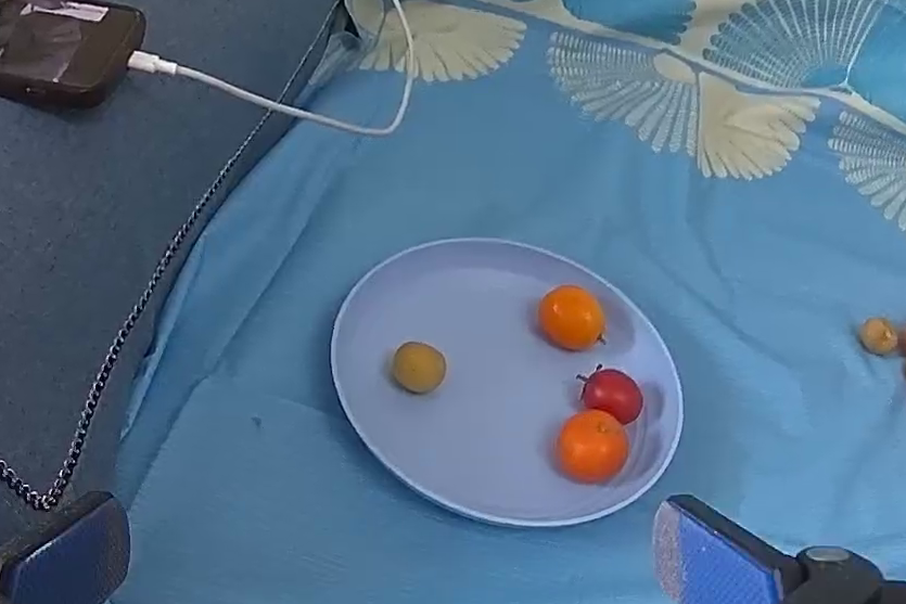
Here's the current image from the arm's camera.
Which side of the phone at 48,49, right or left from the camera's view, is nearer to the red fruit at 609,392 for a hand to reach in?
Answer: Right.
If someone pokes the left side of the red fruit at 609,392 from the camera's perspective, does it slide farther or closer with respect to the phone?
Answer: Farther.
